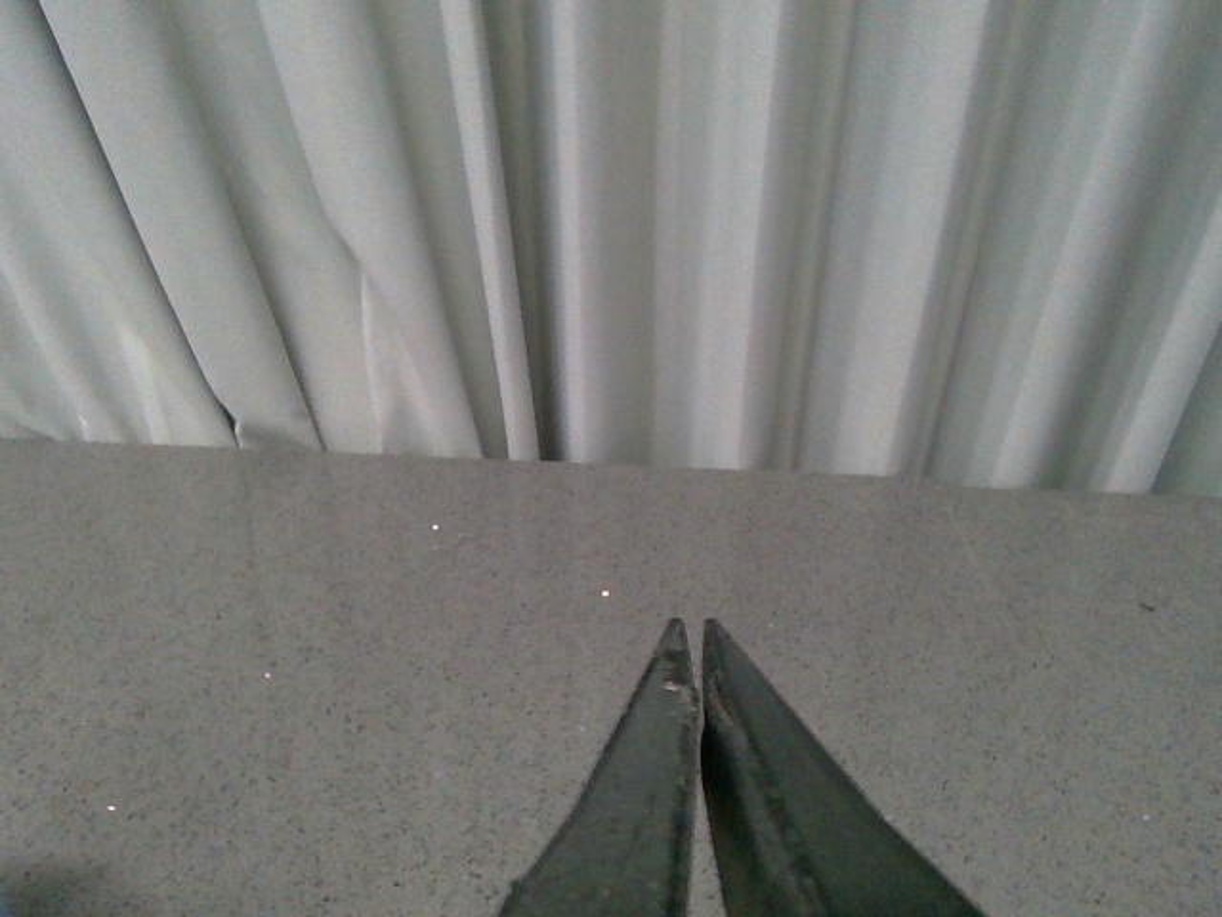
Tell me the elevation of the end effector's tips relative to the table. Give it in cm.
The drop is 28.2 cm.
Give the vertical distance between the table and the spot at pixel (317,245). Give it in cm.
It's 19.2 cm up.
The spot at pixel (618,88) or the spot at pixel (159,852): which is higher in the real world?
The spot at pixel (618,88) is higher.
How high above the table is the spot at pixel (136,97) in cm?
Its height is 30.7 cm.
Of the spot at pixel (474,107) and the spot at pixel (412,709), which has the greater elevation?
It's the spot at pixel (474,107).
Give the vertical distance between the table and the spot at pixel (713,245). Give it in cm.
It's 19.3 cm up.
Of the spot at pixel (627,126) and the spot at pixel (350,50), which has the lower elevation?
It's the spot at pixel (627,126).
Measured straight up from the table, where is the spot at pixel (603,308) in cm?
It's 14.4 cm up.
